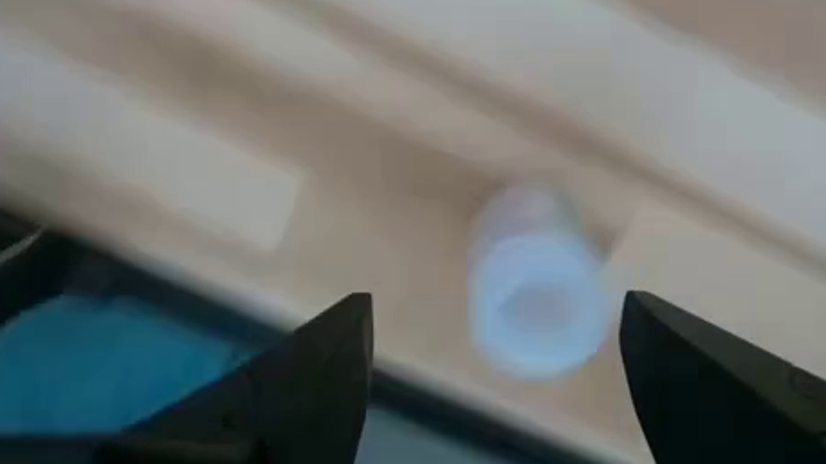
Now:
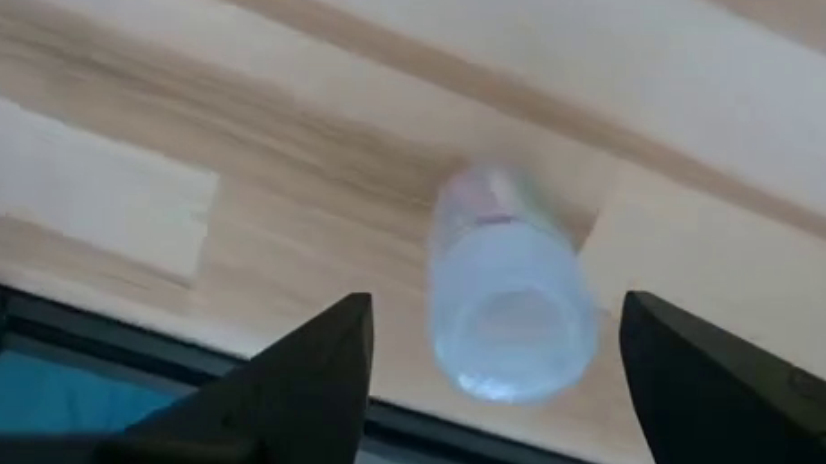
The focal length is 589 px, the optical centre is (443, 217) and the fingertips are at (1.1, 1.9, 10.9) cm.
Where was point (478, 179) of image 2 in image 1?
[522, 194]
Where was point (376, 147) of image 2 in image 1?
[437, 161]
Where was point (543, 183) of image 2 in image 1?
[578, 201]
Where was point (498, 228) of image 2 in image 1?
[535, 232]
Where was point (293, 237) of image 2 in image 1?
[359, 229]
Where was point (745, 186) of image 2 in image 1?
[756, 222]
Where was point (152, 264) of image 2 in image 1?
[241, 242]
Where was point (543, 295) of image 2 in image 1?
[567, 285]
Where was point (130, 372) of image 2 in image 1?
[212, 331]
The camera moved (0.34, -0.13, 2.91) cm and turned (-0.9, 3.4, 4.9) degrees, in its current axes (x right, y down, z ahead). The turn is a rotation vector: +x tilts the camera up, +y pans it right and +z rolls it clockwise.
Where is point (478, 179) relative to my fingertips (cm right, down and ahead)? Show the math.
Match in image 1: (522, 194)
Lens distortion: small
With the camera's turn undone = (522, 194) rotated by (0.9, -3.4, -4.9) degrees = (484, 180)
Disparity in x = 484 − 478 = 6 px, too small to triangulate
Estimated depth ≈ 16.1 cm
Right of the camera = (x − centre x) × depth / focal length = (478 − 443) × 16.1 / 589 = 1.0 cm
Down from the camera = (y − centre y) × depth / focal length = (179 − 217) × 16.1 / 589 = -1.0 cm
From the fingertips = (right, down, depth) − fingertips = (1.0, -1.0, 16.1) − (1.1, 1.9, 10.9) = (-0.1, -2.9, 5.2) cm
Is that point where the fingertips would close? no
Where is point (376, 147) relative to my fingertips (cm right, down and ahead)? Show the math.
Match in image 1: (437, 161)
Lens distortion: small
With the camera's turn undone = (437, 161) rotated by (0.9, -3.4, -4.9) degrees = (397, 154)
Disparity in x = 397 − 376 = 21 px
Pixels from centre = 397 − 443 = -46 px
Depth = (focal length × move right − pixels from centre × move ahead) / disparity = (589 × 0.34 − (-46) × 2.91) / 21 = (200.26 − (-133.86)) / 21 = 334.12 / 21 = 15.9 cm
Right of the camera = (x − centre x) × depth / focal length = (376 − 443) × 15.9 / 589 = -1.8 cm
Down from the camera = (y − centre y) × depth / focal length = (147 − 217) × 15.9 / 589 = -1.9 cm
From the fingertips = (right, down, depth) − fingertips = (-1.8, -1.9, 15.9) − (1.1, 1.9, 10.9) = (-2.9, -3.8, 5.0) cm
Is that point where the fingertips would close? no
